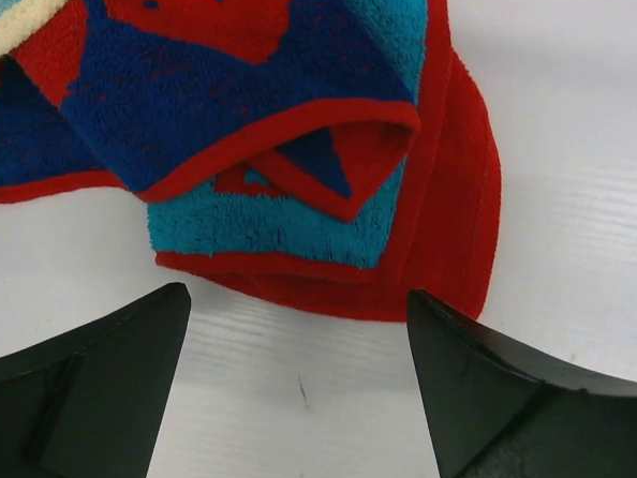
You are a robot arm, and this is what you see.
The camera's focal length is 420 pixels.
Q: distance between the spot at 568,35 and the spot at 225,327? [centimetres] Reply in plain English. The Euclidean distance from the spot at 568,35 to the spot at 225,327 measures 17.1 centimetres.
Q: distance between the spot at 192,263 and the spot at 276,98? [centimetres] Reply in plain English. The Euclidean distance from the spot at 192,263 to the spot at 276,98 measures 6.5 centimetres.
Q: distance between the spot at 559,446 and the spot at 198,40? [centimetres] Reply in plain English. The Euclidean distance from the spot at 559,446 to the spot at 198,40 measures 14.1 centimetres.
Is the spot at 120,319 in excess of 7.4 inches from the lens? No.
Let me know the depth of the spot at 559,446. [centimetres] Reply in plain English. The camera is separated from the spot at 559,446 by 5.8 centimetres.
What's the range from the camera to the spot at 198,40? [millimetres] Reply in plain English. The estimated depth of the spot at 198,40 from the camera is 135 millimetres.
